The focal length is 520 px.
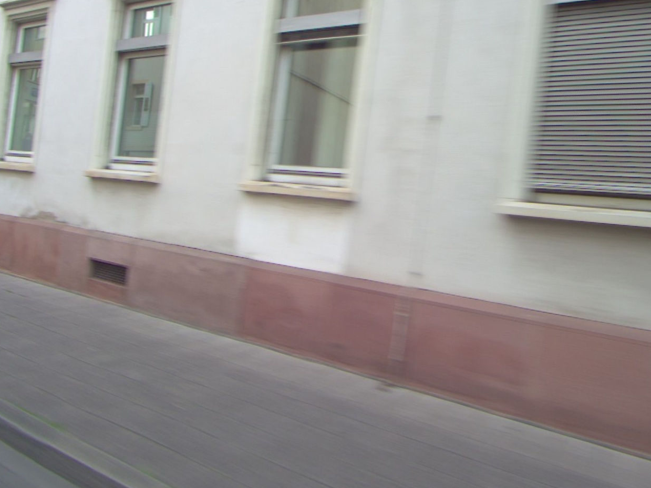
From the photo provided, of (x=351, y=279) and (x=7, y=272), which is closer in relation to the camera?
(x=351, y=279)

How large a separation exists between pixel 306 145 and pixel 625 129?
563cm

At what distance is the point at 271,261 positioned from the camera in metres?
5.78

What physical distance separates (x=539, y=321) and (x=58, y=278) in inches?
267

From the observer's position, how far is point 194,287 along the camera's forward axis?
247 inches

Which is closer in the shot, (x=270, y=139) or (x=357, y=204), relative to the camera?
(x=357, y=204)

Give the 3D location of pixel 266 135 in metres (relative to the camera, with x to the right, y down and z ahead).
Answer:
(-0.66, -1.20, 6.00)

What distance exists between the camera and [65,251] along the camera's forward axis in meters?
7.76

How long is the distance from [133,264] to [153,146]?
2.02 metres

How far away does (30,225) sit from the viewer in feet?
27.4

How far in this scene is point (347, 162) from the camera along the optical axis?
5434 mm

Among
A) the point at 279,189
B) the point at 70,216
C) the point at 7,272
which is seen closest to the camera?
the point at 279,189

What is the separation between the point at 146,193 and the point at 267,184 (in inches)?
82.4

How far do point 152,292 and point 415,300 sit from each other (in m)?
3.61

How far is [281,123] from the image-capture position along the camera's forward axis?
602 cm

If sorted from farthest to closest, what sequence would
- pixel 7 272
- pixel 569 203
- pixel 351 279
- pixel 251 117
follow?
pixel 7 272 > pixel 251 117 > pixel 351 279 > pixel 569 203

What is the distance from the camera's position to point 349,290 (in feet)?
16.7

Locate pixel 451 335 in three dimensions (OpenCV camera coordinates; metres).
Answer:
(1.10, 0.77, 4.48)

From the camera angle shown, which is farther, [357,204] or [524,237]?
[357,204]

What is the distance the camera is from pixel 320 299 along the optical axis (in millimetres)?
5275

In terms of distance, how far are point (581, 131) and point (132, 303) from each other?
5622 millimetres

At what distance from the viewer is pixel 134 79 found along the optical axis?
803 centimetres

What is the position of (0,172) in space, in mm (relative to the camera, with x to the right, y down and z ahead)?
(-5446, -1153, 9077)
